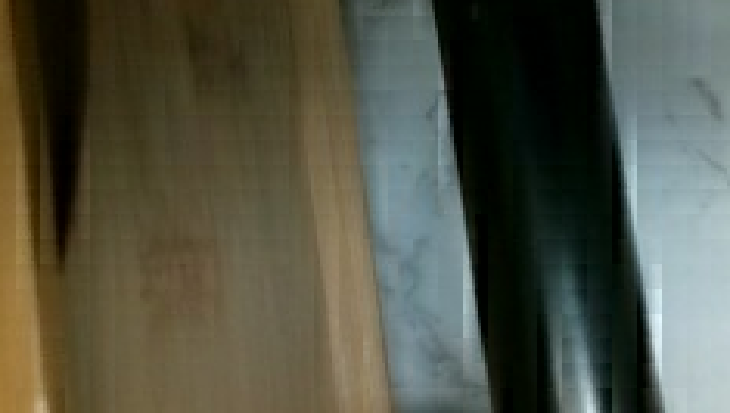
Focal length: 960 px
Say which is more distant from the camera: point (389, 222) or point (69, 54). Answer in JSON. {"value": "point (389, 222)"}
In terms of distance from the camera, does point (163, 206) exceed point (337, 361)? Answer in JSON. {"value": false}
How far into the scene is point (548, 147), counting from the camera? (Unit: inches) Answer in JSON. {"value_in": 4.5}
